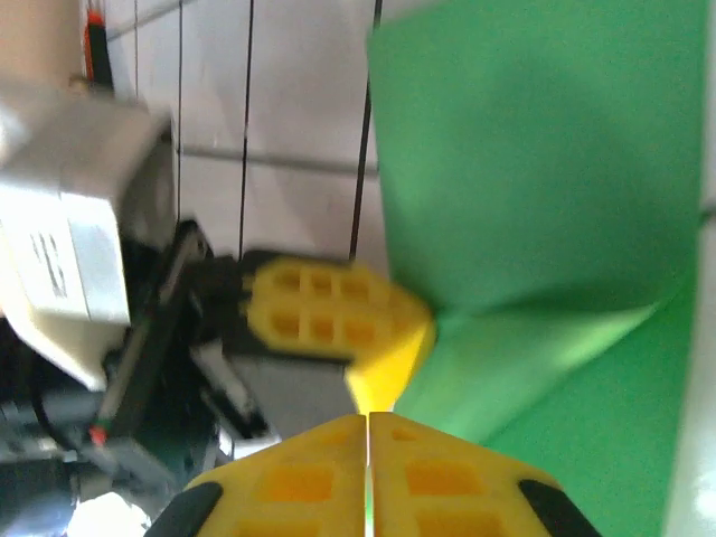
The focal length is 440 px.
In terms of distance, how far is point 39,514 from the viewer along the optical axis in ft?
1.120

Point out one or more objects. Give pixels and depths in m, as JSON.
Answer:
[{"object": "paper", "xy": [537, 168], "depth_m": 0.128}]

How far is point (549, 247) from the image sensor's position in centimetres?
12.7

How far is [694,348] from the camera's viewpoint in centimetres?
10.4

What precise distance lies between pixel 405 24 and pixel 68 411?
178 mm

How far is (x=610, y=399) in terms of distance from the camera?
0.118m

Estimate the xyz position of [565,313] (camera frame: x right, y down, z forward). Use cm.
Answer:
(5.9, 1.2, 12.5)

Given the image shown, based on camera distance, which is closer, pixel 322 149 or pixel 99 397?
pixel 99 397

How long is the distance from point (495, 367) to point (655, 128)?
3.03 inches

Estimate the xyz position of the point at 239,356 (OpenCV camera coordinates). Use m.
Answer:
(-0.034, 0.024, 0.128)

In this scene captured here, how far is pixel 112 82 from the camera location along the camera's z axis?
0.435 m

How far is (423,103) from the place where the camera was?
0.156 metres

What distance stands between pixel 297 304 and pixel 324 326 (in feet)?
0.039

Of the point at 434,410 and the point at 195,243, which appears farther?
the point at 195,243

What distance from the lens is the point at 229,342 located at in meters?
0.131

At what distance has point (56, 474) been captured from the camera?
0.357 metres

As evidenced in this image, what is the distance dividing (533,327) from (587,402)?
0.99 inches

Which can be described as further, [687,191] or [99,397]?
[99,397]
